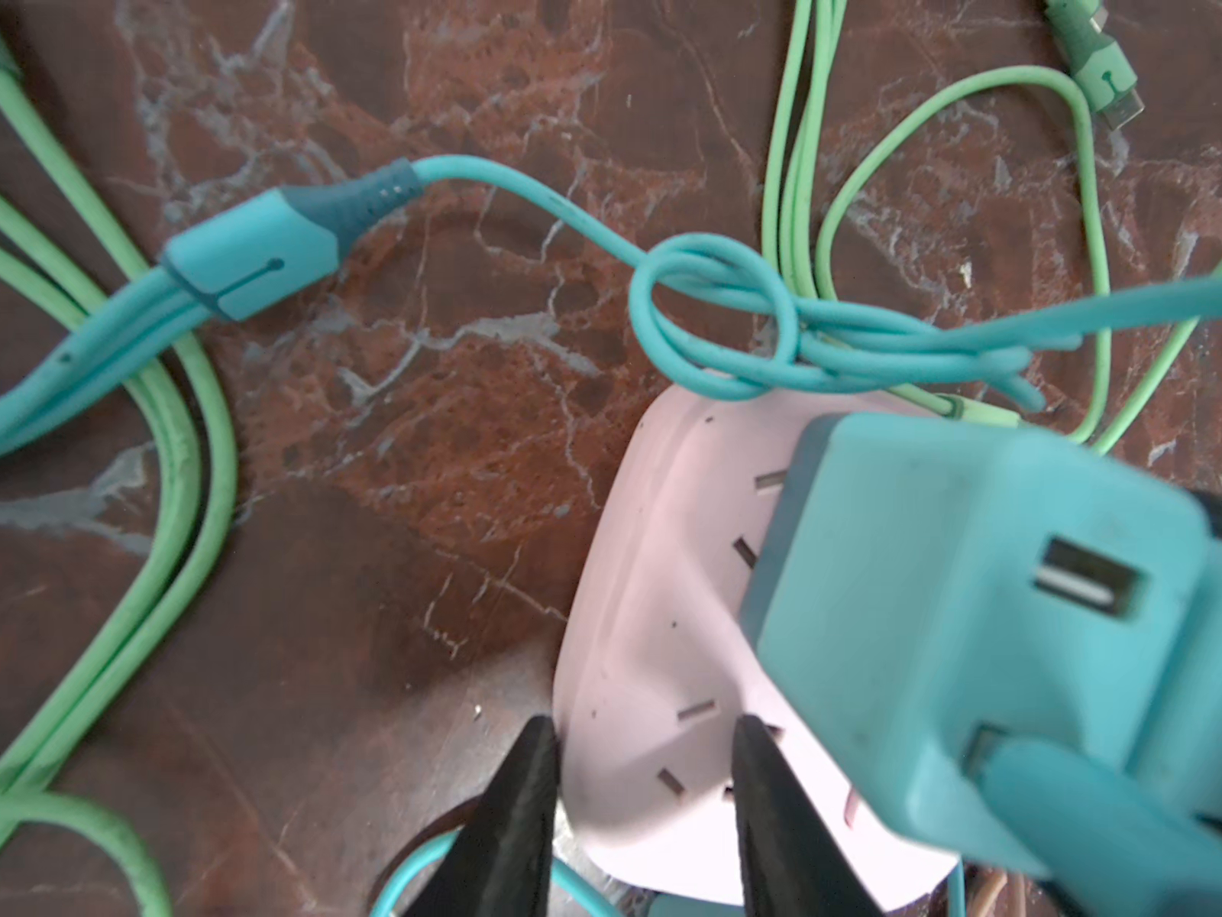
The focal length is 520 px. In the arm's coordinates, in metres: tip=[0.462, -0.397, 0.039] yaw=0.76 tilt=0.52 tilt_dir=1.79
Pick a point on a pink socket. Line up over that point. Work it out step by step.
Pink socket: pixel (653, 635)
Where the gripper would land: (640, 753)
Error right in the image: about 0.002 m
Error up in the image: about 0.022 m
Image right, in the arm's axes = (cos(yaw), sin(yaw)) = (cos(0.76), sin(0.76)) = (0.725, 0.689)
Image up, in the arm's axes = (-sin(yaw), cos(yaw)) = (-0.689, 0.725)
Move = error right * image right + error up * image up = 0.002 * (0.725, 0.689) + 0.022 * (-0.689, 0.725) = (-0.014, 0.017) m
Goal = tip + move = (0.462, -0.397) + (-0.014, 0.017) = (0.448, -0.380) m
Distance to move = sqrt((-0.014)^2 + 0.017^2) = 0.022 m
Lined up before moving (within 0.02 m)? 0.022 >= 0.02, so no
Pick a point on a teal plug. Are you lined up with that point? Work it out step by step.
Teal plug: pixel (987, 635)
Where the gripper would land: (640, 753)
Error right in the image: about 0.020 m
Error up in the image: about 0.037 m
Image right, in the arm's axes = (cos(yaw), sin(yaw)) = (cos(0.76), sin(0.76)) = (0.725, 0.689)
Image up, in the arm's axes = (-sin(yaw), cos(yaw)) = (-0.689, 0.725)
Move = error right * image right + error up * image up = 0.020 * (0.725, 0.689) + 0.037 * (-0.689, 0.725) = (-0.011, 0.041) m
Goal = tip + move = (0.462, -0.397) + (-0.011, 0.041) = (0.451, -0.356) m
Distance to move = sqrt((-0.011)^2 + 0.041^2) = 0.042 m
Lined up (within 0.02 m)? 0.042 >= 0.02, so no
